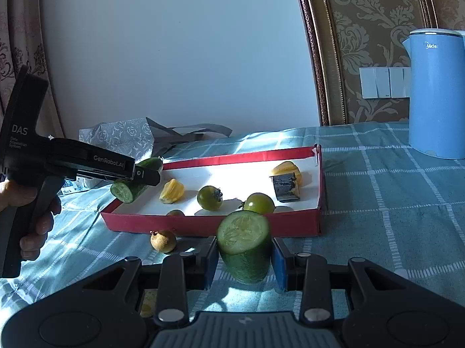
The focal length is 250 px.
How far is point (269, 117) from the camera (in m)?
0.785
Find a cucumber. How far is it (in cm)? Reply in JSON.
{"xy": [243, 233], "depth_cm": 13.0}
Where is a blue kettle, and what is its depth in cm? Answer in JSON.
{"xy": [445, 120], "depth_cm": 31.5}
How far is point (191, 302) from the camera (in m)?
0.207
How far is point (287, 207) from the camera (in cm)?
31.0
